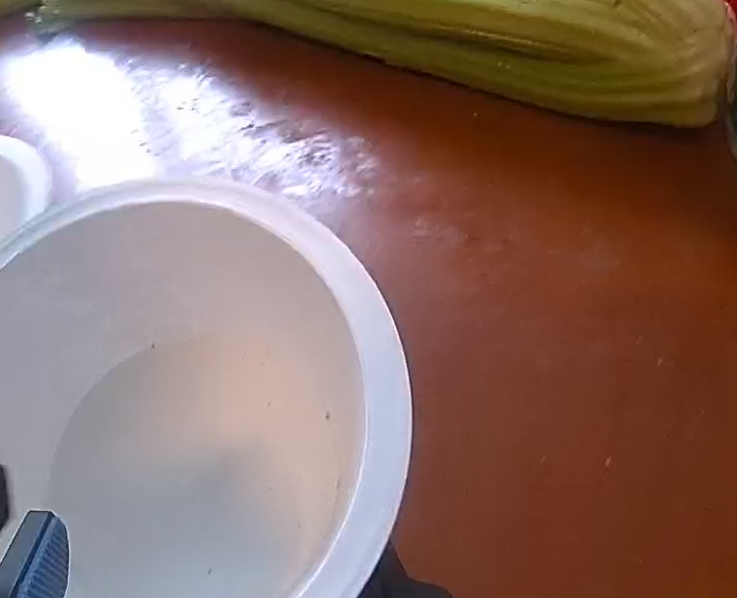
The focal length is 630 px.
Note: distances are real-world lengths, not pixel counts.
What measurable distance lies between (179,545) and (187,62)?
0.814 feet

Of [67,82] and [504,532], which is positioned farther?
[67,82]

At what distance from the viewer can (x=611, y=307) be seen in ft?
0.599

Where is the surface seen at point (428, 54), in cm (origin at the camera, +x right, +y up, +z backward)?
(2.9, 10.1, -25.0)

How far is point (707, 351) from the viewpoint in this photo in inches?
6.71

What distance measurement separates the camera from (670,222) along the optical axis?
203 mm

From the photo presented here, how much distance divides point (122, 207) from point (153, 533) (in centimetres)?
7.6

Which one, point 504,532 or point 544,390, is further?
point 544,390

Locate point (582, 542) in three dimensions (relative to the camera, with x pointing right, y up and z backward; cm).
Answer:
(5.5, -5.6, -14.0)

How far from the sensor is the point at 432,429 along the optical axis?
162 mm

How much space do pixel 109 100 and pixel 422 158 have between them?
0.532 feet

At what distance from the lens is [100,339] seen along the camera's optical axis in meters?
0.146

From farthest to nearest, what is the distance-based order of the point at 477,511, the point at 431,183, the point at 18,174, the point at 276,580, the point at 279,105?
the point at 279,105
the point at 431,183
the point at 18,174
the point at 477,511
the point at 276,580

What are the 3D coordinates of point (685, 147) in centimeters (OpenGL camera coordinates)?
(13.0, 6.1, -22.7)

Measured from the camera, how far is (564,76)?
0.741ft

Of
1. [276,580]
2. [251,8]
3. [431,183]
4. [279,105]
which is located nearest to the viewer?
[276,580]

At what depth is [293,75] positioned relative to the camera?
0.905ft

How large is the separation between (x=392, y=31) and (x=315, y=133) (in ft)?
0.191

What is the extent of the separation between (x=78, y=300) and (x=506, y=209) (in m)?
0.139

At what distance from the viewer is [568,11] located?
0.208 m

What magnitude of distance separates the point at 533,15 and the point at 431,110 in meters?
0.059

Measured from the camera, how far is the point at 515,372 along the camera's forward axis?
171 mm

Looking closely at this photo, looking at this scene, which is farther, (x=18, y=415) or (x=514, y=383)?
(x=514, y=383)
